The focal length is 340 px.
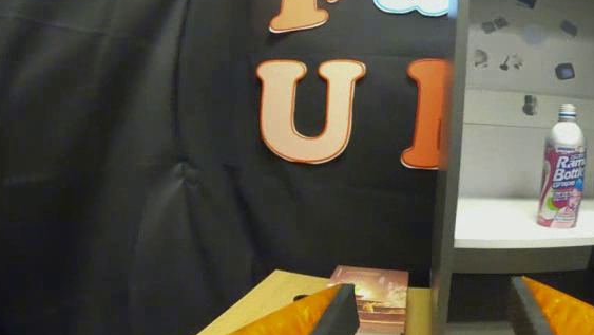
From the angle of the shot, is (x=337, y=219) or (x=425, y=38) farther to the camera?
(x=337, y=219)

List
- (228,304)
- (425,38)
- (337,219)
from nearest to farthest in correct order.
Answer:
(425,38) < (337,219) < (228,304)

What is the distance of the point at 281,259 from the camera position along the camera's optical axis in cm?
102.0

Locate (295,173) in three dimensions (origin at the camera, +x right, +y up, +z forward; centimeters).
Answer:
(-0.4, -2.0, 95.1)

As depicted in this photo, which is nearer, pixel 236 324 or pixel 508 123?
pixel 508 123

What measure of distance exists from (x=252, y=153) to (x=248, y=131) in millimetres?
75

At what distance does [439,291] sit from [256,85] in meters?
0.806

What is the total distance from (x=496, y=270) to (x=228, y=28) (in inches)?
42.19

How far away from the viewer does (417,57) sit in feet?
2.547

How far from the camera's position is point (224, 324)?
2.282 feet

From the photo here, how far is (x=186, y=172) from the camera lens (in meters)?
1.073

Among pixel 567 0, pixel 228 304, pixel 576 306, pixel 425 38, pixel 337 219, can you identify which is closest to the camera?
pixel 576 306

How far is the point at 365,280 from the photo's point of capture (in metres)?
0.687

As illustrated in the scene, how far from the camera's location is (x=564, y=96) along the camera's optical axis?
519mm

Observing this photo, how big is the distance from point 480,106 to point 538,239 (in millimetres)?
368

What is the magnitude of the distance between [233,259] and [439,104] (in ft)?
2.736

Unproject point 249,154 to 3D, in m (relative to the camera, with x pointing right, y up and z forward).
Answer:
(-0.147, 0.040, 1.026)

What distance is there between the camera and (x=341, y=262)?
0.935 meters

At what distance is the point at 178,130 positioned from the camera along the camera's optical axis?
3.506ft

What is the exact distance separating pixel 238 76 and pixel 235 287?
0.768 metres

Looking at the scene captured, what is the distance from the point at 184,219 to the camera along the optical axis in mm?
1064

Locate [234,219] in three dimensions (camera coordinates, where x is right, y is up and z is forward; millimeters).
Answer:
(-208, -185, 1071)
